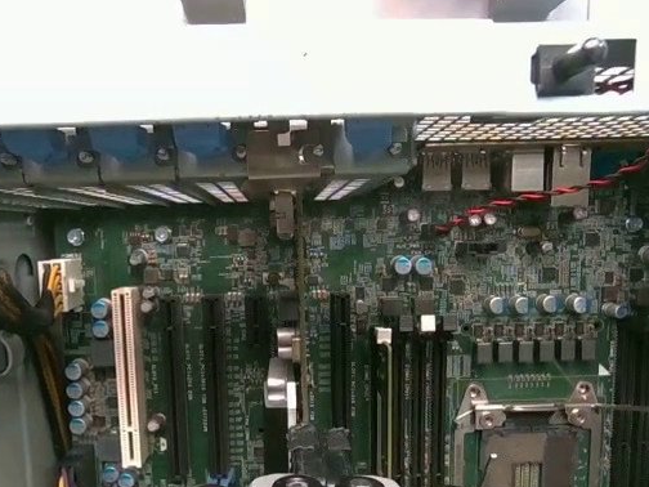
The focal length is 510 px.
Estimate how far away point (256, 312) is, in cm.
24.6
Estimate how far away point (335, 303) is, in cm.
24.3
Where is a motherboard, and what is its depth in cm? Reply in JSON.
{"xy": [437, 335], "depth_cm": 23.9}
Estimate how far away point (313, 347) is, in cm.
25.1
